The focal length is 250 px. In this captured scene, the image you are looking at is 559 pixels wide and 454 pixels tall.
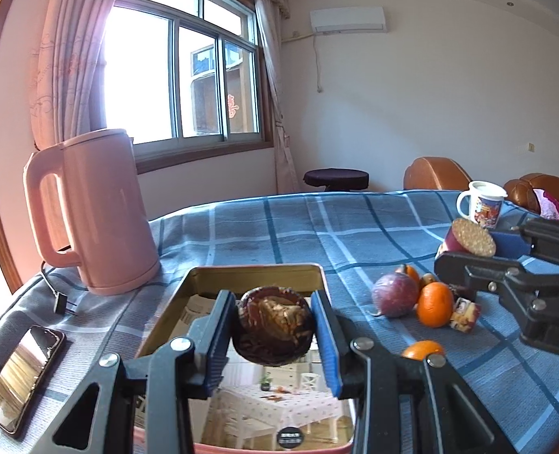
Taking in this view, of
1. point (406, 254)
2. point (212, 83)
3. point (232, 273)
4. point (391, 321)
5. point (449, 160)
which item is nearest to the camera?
point (391, 321)

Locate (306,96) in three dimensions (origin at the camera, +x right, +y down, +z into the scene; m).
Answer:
(0.293, -1.407, 2.405)

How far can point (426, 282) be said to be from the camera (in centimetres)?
25.8

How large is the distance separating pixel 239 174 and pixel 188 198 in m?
0.62

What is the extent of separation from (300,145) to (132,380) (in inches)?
107.73

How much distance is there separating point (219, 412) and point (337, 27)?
2.90 metres

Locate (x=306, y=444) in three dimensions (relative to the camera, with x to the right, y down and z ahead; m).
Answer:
(0.019, 0.144, 0.117)

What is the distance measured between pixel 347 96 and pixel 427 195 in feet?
7.17

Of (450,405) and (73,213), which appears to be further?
(73,213)

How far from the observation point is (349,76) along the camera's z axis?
2.16 meters

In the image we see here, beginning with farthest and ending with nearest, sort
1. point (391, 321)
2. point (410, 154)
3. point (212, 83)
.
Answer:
point (410, 154), point (212, 83), point (391, 321)

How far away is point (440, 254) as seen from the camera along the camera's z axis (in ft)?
0.39

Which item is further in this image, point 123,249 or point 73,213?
point 123,249

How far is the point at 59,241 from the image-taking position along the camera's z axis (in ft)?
2.11

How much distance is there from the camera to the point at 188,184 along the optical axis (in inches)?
55.69

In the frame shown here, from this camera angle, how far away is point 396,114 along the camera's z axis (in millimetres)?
2123

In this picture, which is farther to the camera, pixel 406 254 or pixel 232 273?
pixel 406 254

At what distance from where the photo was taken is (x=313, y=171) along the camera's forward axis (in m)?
2.32

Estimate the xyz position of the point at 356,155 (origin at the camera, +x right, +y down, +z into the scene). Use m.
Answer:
(0.805, -0.750, 2.435)

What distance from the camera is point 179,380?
6.0cm

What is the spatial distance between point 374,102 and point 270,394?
8.635 ft

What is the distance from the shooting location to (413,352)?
0.513ft

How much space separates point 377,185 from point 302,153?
2.884 ft
